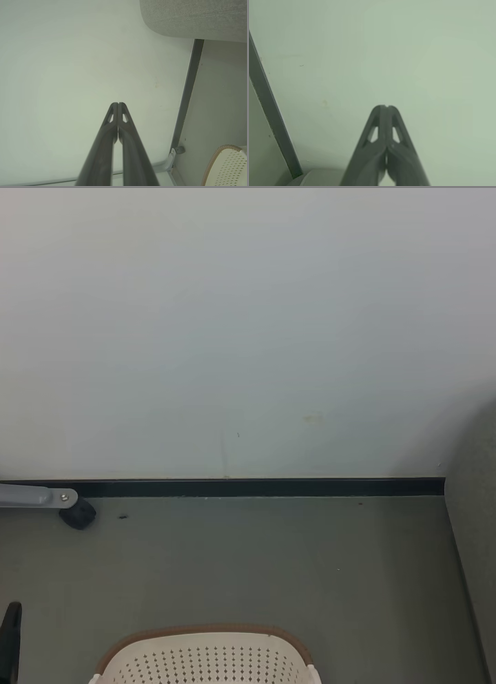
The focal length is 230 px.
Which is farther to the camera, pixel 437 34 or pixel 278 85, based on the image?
pixel 278 85

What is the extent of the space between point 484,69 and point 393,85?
0.248m

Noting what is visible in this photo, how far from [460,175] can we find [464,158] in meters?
0.078

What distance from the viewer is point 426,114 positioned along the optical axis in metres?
0.683

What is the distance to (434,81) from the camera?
0.634m

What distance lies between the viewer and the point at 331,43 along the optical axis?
0.631m

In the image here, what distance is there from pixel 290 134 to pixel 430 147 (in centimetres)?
47.8

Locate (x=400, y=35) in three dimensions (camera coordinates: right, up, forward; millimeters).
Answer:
(73, 146, 592)

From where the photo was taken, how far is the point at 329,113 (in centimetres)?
73.4

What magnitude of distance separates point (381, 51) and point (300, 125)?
1.232 ft

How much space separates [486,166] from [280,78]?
71.0 cm

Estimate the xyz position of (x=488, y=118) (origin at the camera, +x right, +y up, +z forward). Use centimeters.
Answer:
(33.8, -7.3, 65.0)

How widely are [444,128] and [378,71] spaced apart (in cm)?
27.0

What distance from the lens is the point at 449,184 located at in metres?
0.786

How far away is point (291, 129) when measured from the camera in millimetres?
786

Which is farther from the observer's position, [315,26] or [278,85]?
[278,85]

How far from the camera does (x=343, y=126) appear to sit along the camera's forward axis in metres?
0.748

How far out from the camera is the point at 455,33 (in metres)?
0.568

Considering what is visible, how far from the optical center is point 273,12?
616 millimetres

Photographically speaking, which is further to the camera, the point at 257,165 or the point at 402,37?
the point at 257,165

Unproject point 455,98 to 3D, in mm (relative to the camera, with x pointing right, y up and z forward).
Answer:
(237, -16, 645)
